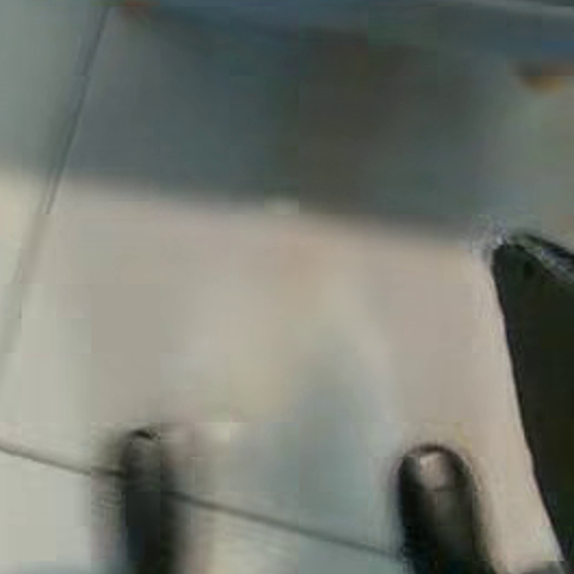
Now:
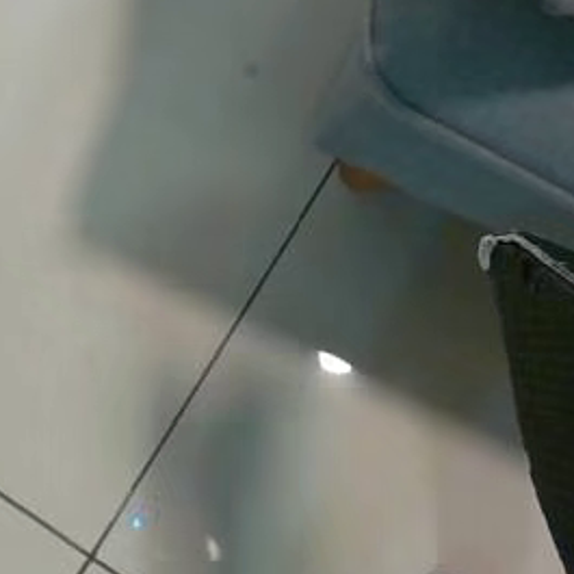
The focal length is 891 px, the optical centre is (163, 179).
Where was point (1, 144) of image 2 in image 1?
out of view
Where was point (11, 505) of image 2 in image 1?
out of view
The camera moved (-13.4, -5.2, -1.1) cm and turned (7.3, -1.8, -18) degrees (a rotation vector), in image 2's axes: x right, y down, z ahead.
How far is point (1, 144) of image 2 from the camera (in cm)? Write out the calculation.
In image 1: out of view, so can't triangulate
Depth ≈ 73.7 cm
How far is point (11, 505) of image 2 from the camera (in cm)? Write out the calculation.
In image 1: out of view, so can't triangulate
Depth ≈ 65.8 cm
